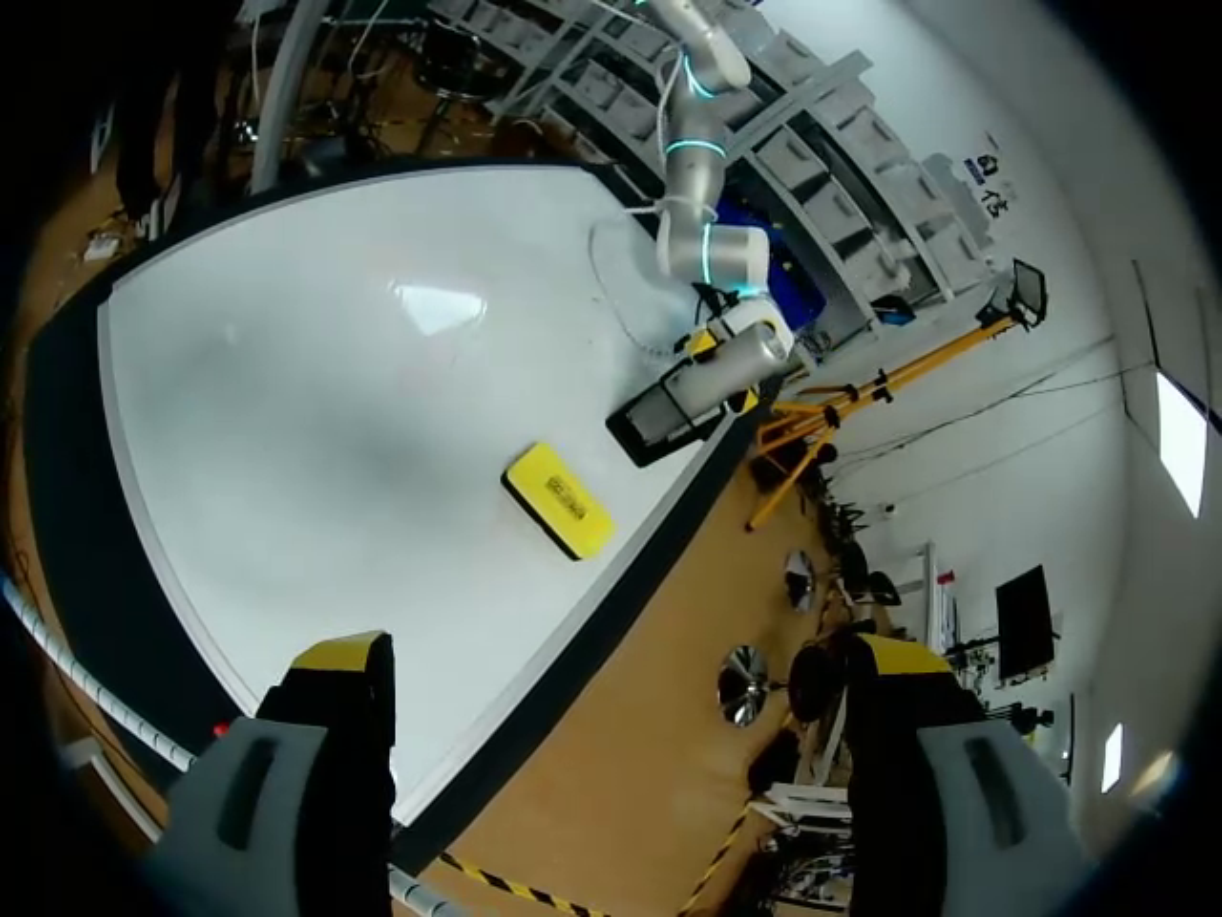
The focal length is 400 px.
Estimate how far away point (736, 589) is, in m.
1.726
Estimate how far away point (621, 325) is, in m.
0.546
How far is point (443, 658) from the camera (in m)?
0.266
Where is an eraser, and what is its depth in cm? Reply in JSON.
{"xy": [558, 501], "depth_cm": 35.7}
